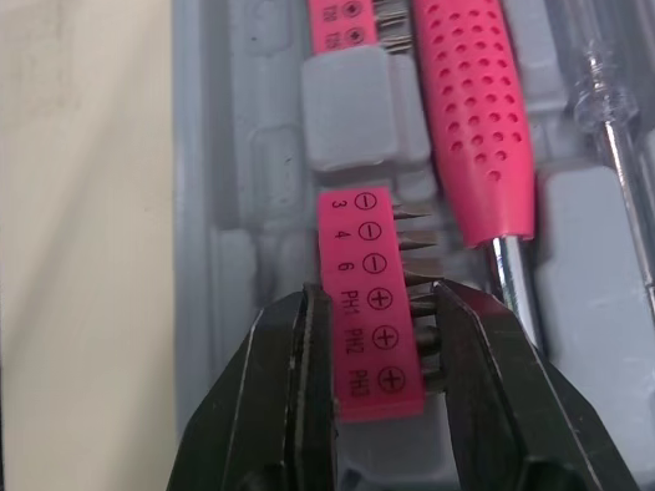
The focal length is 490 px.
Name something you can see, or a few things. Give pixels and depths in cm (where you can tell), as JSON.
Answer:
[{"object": "pink bit holder", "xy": [367, 307], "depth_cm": 10.0}, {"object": "clear-handled screwdriver", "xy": [618, 163]}]

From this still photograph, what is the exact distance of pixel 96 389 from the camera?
0.12 m

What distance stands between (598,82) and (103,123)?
0.415 feet

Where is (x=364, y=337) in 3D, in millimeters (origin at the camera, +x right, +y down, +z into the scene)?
(7, 19, 98)

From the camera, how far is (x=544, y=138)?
0.378 ft

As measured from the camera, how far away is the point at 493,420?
0.06 m

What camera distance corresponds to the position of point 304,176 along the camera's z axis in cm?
12.0

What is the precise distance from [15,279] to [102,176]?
0.116 ft

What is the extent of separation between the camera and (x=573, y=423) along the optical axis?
0.06m

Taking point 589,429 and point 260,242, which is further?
point 260,242

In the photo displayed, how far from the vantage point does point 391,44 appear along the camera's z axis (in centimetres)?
12.0

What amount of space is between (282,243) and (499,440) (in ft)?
0.23

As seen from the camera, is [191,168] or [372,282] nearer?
[372,282]

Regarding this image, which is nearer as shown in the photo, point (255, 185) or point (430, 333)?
point (430, 333)

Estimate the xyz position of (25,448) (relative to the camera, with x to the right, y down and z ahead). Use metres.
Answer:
(-0.073, 0.049, 0.119)

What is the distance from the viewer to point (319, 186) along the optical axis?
0.379 feet

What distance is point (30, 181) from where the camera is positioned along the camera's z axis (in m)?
0.14

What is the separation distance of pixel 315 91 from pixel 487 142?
4.3 cm
